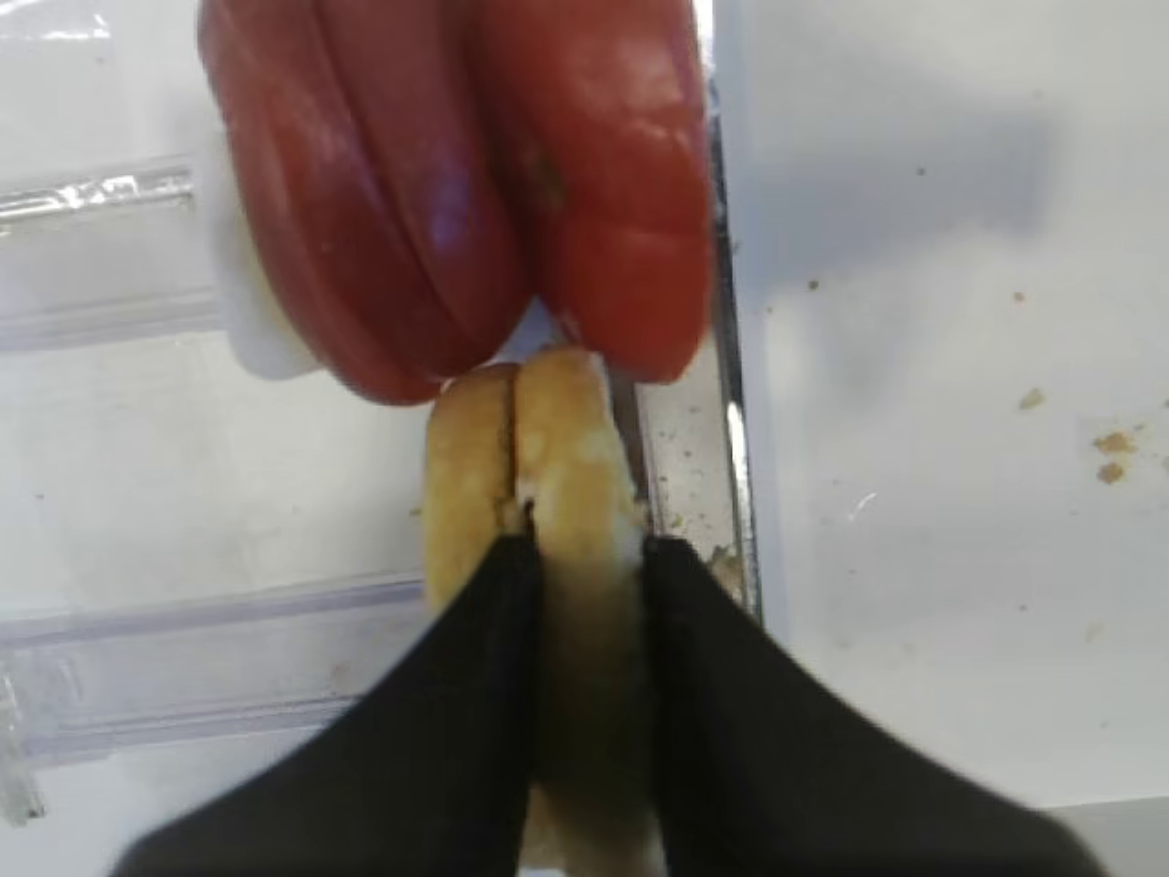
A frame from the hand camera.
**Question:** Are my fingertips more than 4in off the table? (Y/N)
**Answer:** N

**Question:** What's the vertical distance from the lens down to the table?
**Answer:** 7.4in

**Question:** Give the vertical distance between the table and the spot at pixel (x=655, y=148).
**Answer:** 2.4in

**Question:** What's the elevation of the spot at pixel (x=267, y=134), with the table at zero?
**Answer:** 2.4in

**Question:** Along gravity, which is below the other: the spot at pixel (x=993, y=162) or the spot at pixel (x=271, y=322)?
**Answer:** the spot at pixel (x=993, y=162)

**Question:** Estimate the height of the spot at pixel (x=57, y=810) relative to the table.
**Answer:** 0.0in

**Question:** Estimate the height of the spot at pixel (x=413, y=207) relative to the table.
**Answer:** 2.2in

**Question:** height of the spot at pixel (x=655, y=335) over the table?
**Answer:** 2.2in

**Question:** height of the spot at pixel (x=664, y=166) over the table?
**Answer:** 2.4in

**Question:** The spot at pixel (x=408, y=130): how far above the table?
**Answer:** 2.2in

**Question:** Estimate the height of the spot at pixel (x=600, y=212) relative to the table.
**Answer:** 2.2in

